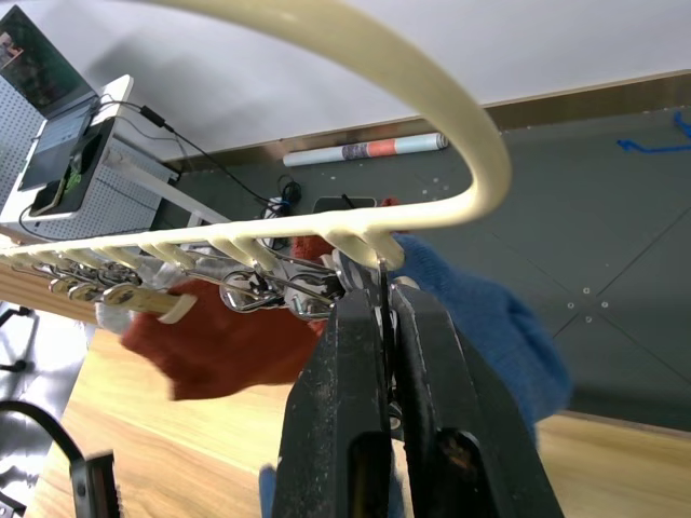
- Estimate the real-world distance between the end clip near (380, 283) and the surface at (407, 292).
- Somewhere around 0.007 m.
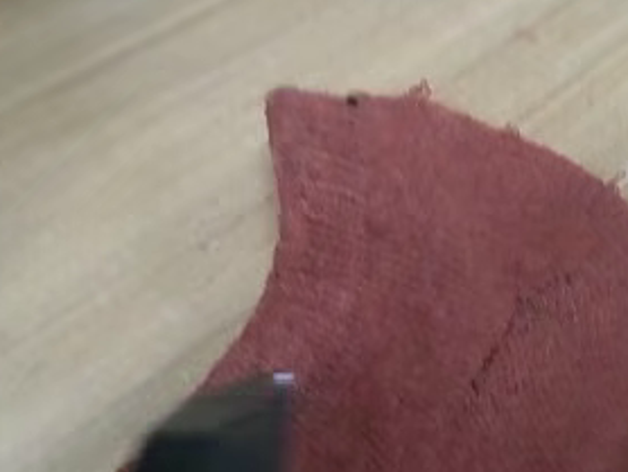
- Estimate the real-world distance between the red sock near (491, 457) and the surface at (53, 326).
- Somewhere around 0.077 m.
